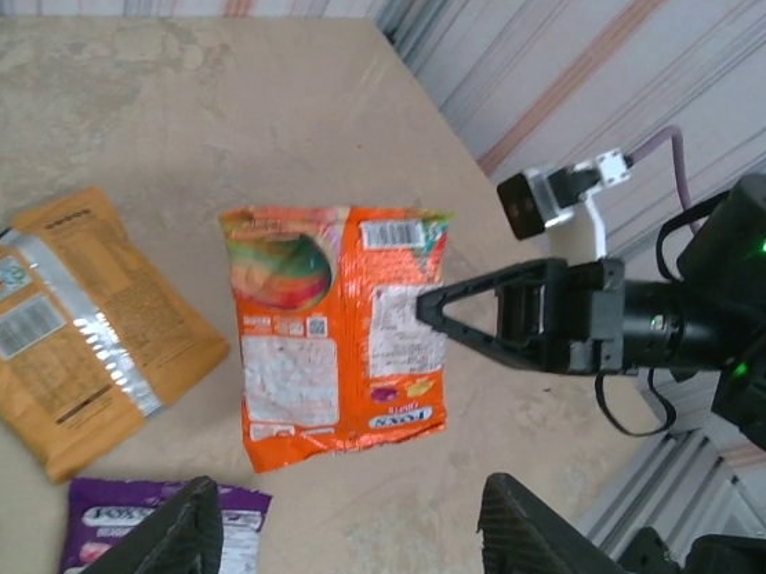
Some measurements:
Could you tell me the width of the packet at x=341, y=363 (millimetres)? 106 millimetres or so.
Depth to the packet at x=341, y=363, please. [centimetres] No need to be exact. That's 32 centimetres.
